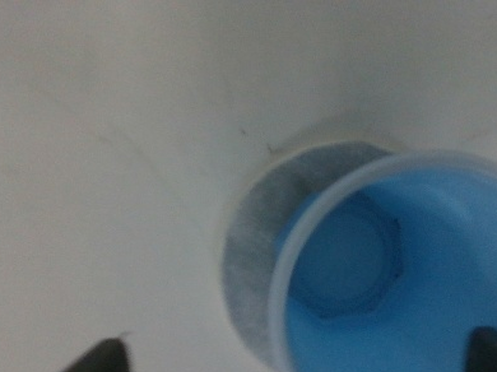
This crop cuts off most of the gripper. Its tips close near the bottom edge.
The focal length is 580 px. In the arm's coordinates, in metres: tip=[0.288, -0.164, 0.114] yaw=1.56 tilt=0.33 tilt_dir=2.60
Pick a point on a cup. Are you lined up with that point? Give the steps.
Cup: pixel (419, 293)
Where the gripper would land: (253, 291)
Offset right in the image ≈ 0.058 m
Offset up in the image ≈ -0.003 m
Image right, in the arm's axes = (cos(yaw), sin(yaw)) = (cos(1.56), sin(1.56)) = (0.011, 1.000)
Image up, in the arm's axes = (-sin(yaw), cos(yaw)) = (-1.000, 0.011)
Move = offset right · image right + offset up · image up = 0.058 · (0.011, 1.000) + (-0.003) · (-1.000, 0.011) = (0.004, 0.058) m
New position = tip + move = (0.288, -0.164) + (0.004, 0.058) = (0.292, -0.106) m
Distance to move = √(0.004² + 0.058²) = 0.058 m
Lined up (within 0.02 m)? 0.058 ≥ 0.02, so no
